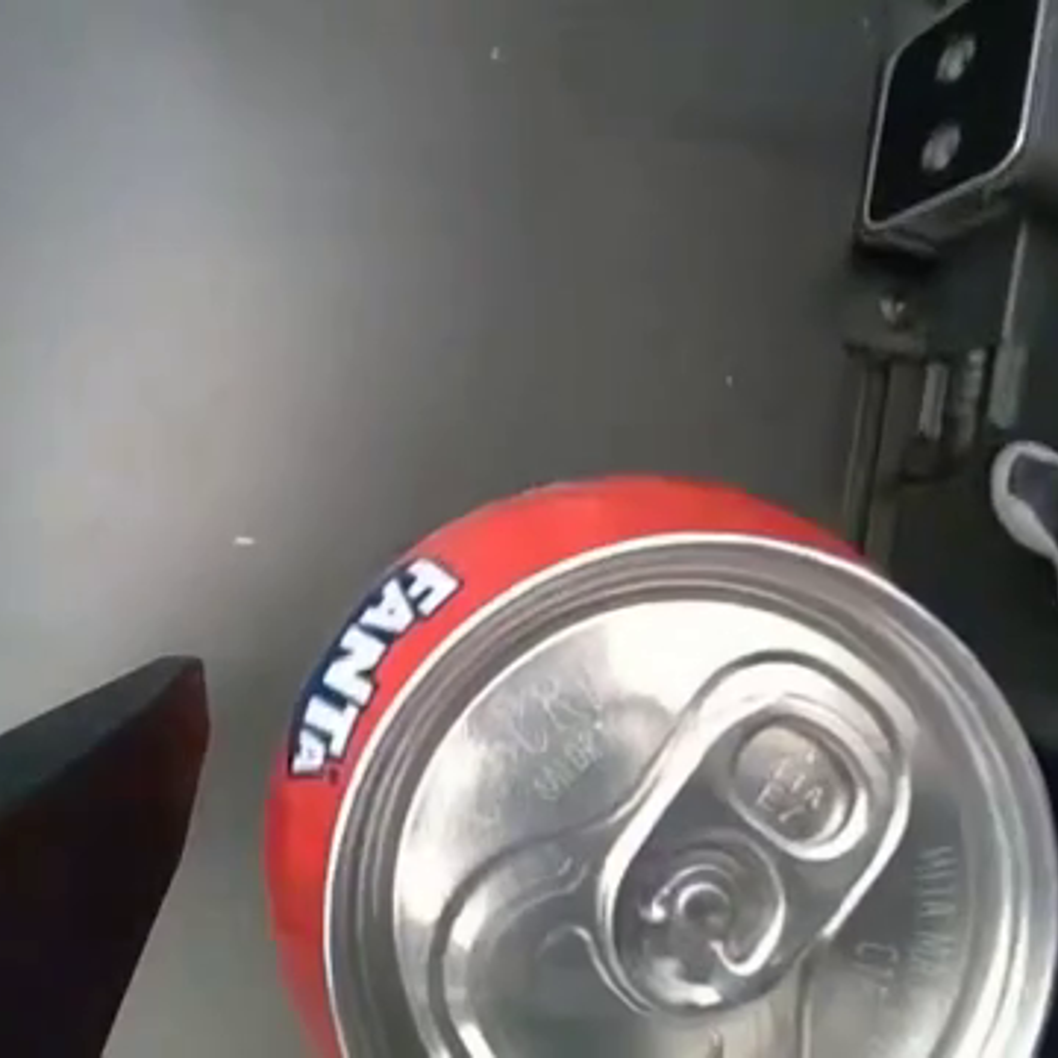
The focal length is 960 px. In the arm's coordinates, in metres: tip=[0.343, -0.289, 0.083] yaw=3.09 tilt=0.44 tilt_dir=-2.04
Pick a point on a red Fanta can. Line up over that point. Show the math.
Red Fanta can: at (668, 794)
Spot straight below the gripper: (560, 703)
Offset right in the image: about -0.004 m
Offset up in the image: about -0.001 m
Image right, in the arm's axes = (cos(yaw), sin(yaw)) = (cos(3.09), sin(3.09)) = (-0.999, 0.052)
Image up, in the arm's axes = (-sin(yaw), cos(yaw)) = (-0.052, -0.999)
Move = offset right * image right + offset up * image up = -0.004 * (-0.999, 0.052) + (-0.001) * (-0.052, -0.999) = (0.004, 0.001) m
Goal = tip + move = (0.343, -0.289) + (0.004, 0.001) = (0.347, -0.288) m
Distance to move = sqrt(0.004^2 + 0.001^2) = 0.004 m
Lined up before moving (within 0.02 m)? 0.004 < 0.02, so yes
